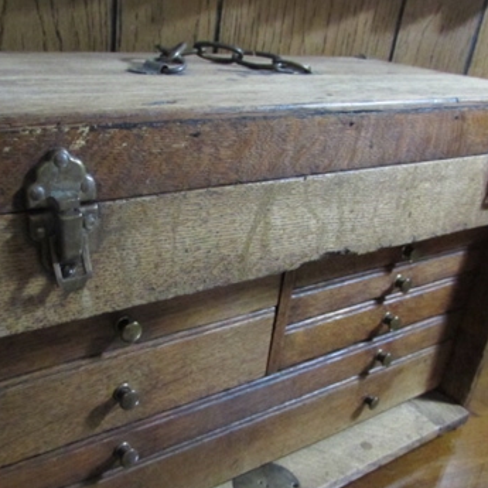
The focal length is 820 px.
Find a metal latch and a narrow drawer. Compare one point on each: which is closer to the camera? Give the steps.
Metal latch: pixel (64, 217), depth ≈ 40.5 cm
Narrow drawer: pixel (166, 429), depth ≈ 55.3 cm
Comparison: 40.5 < 55.3
Closer to the camera: metal latch
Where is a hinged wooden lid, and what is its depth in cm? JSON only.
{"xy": [130, 125], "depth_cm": 41.8}
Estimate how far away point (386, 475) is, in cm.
70.6
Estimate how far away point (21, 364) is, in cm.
46.6
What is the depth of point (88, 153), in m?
0.410
